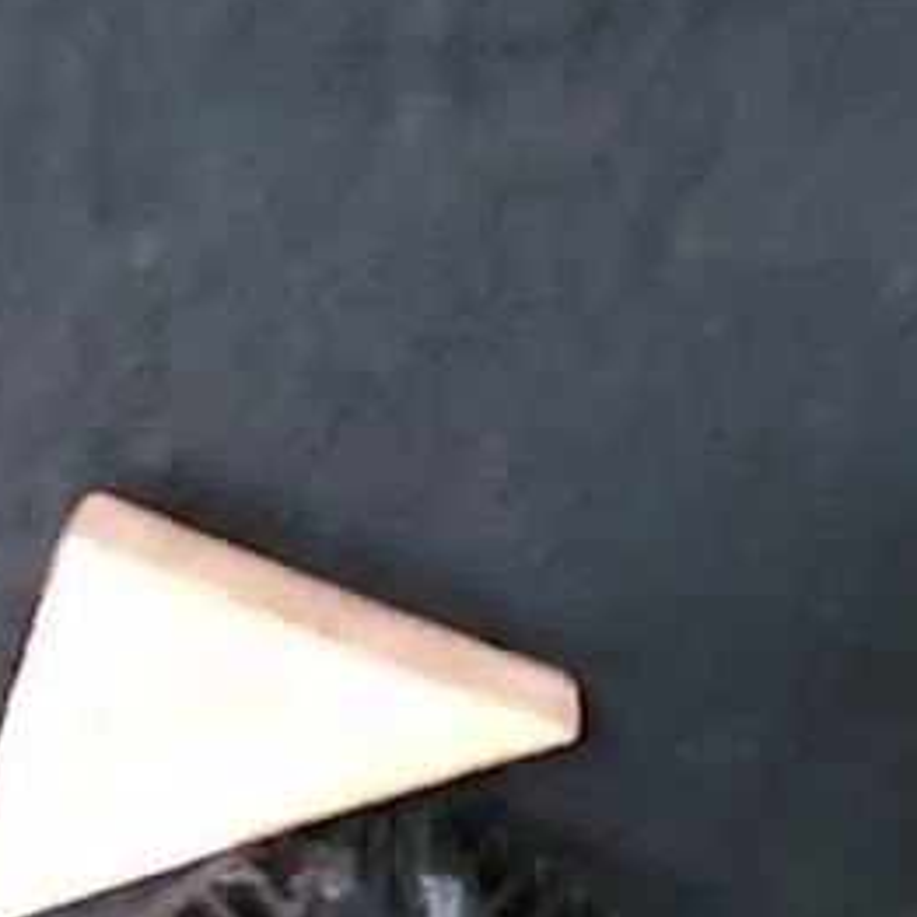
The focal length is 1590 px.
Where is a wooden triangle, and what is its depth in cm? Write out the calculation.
Pixel: (211, 722)
Edge pixels: (162, 515), (264, 835)
Size in pixels = sqrt((264 - 162)^2 + (835 - 515)^2) = 336 px
True size ≈ 2.4 cm
Distance from the camera = focal length * true size / size in pixels = 1590 * 2.4 / 336 = 11.4 cm
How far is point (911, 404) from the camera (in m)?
0.10
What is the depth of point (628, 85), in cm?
9.1
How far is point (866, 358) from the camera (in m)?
0.10
